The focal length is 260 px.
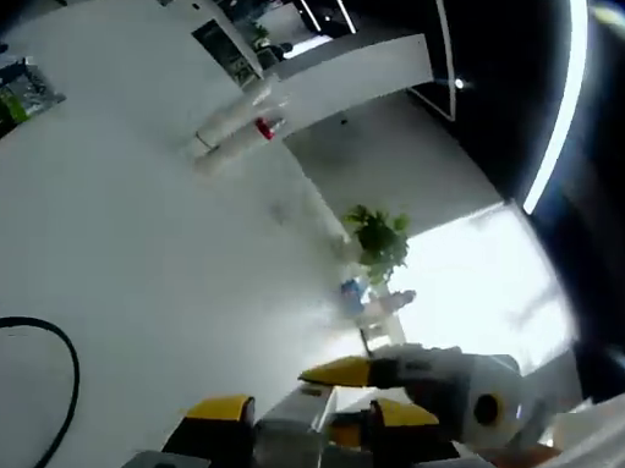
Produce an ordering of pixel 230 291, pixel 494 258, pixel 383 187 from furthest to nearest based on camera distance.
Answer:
pixel 383 187
pixel 494 258
pixel 230 291

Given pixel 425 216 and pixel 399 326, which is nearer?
pixel 399 326

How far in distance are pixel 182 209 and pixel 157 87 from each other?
0.273 meters

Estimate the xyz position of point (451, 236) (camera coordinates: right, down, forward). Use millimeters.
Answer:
(1430, -25, 2404)

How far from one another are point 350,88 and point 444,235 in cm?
184.3

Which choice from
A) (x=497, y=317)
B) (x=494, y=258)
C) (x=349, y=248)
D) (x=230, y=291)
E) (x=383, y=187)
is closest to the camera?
(x=230, y=291)

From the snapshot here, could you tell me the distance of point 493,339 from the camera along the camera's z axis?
186.2 cm

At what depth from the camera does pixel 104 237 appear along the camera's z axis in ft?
0.589

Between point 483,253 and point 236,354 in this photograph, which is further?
point 483,253

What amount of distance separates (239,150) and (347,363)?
0.365 meters

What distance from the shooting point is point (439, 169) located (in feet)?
8.943

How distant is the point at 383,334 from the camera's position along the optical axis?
3.790 ft

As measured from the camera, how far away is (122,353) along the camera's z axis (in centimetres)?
14.7

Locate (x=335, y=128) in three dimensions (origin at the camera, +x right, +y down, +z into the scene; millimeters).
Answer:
(315, -1490, 3421)

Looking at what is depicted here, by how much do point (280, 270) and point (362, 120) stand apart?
336.8 cm

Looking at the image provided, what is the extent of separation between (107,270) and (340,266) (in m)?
1.021

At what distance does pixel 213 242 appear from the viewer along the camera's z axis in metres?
0.346

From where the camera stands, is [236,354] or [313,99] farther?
[313,99]

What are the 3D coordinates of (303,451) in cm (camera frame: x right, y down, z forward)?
(-0.4, 8.8, 7.9)

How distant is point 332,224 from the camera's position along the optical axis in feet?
4.905

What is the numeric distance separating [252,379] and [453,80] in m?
3.238

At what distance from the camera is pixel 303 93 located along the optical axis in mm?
2431

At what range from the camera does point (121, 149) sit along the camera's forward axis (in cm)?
23.7
